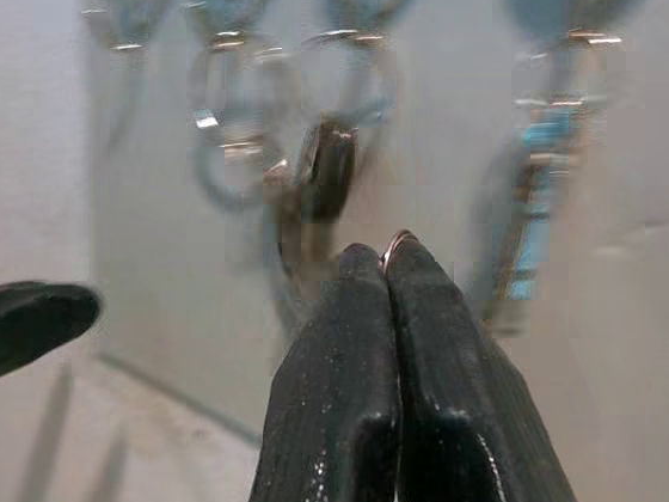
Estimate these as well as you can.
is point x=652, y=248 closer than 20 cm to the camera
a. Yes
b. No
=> a. Yes
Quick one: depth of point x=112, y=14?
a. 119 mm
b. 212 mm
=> b. 212 mm
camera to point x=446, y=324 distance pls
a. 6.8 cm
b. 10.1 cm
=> a. 6.8 cm
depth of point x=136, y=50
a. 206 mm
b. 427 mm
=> a. 206 mm
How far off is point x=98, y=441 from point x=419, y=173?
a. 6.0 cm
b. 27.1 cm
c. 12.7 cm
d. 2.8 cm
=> b. 27.1 cm
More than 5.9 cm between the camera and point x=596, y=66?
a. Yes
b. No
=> a. Yes
